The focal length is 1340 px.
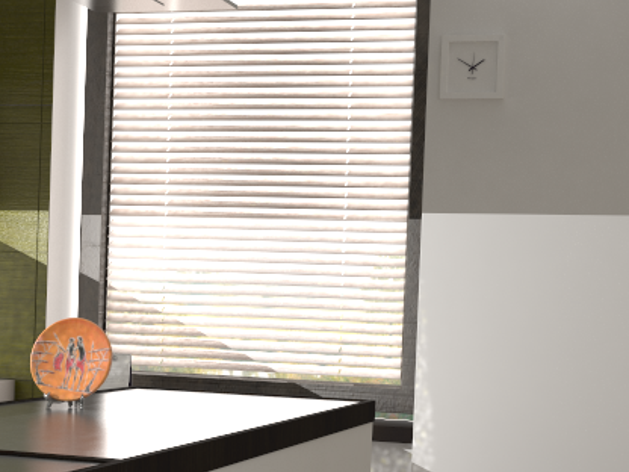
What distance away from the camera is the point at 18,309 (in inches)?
172

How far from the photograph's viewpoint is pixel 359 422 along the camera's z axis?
321 cm

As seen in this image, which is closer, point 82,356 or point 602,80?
point 82,356

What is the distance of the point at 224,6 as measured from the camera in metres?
2.86

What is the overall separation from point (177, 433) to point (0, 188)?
7.20ft

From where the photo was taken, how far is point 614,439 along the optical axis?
145 inches

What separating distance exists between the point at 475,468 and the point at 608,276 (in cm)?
66

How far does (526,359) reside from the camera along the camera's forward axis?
3.76 m

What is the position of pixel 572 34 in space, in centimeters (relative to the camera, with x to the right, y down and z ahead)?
(72, -56, 378)

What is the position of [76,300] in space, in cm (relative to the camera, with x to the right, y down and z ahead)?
(-80, 22, 453)

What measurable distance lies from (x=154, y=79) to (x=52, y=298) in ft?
31.5

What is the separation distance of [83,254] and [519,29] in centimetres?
162

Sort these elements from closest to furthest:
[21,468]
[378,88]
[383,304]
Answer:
1. [21,468]
2. [383,304]
3. [378,88]

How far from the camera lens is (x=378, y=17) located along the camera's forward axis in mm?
4258

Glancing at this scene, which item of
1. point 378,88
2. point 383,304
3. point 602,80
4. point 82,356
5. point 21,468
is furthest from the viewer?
point 378,88

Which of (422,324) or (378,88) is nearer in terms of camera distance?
(422,324)

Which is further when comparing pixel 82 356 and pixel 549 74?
pixel 549 74

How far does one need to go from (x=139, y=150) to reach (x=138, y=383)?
2.52ft

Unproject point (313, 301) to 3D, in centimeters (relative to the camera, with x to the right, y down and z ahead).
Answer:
(0, 21, 428)

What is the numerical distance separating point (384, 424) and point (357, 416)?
0.81 meters

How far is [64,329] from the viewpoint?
9.47 ft

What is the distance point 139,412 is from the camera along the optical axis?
281 cm

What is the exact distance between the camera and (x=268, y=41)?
4.36 m
